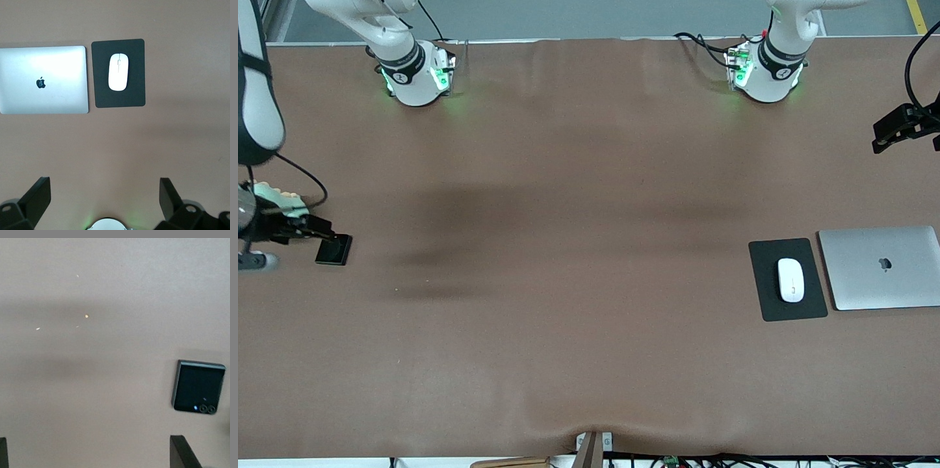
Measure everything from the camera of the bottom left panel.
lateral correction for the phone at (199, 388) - right 6.3 in
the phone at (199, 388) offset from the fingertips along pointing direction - 10.5 in
